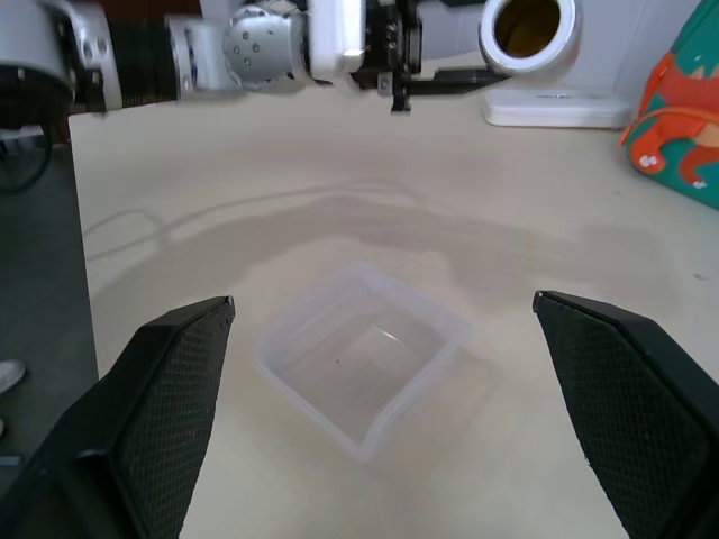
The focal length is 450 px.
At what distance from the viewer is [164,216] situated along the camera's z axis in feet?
1.458

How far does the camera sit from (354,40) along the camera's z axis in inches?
10.20

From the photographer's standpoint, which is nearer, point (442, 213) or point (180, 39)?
point (180, 39)

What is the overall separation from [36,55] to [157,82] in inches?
2.66

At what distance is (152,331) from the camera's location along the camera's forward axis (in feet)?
0.252

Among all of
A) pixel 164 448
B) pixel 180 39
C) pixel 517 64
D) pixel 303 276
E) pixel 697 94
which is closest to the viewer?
pixel 164 448

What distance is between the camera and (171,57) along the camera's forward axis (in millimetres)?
292

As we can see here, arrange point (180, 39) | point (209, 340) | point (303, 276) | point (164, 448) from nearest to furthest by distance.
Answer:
point (164, 448) → point (209, 340) → point (180, 39) → point (303, 276)

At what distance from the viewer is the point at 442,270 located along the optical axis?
389mm

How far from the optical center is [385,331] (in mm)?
333

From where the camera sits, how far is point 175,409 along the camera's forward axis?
0.071m

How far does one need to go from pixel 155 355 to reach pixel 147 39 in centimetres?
28.5

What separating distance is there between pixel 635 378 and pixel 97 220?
0.475 meters

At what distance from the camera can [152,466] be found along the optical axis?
63mm

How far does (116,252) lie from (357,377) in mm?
254

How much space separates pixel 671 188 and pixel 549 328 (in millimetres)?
526

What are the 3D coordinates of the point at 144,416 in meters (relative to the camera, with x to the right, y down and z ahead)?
(-0.029, 0.021, 0.061)

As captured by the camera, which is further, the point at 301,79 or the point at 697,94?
the point at 697,94

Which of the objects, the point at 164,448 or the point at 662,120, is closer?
the point at 164,448

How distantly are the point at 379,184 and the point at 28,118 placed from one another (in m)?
0.323

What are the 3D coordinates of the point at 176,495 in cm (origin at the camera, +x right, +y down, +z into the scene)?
(-2.8, 3.6, 7.0)

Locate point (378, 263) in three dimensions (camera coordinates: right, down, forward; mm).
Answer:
(22, -3, 393)

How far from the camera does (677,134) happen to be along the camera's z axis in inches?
19.00
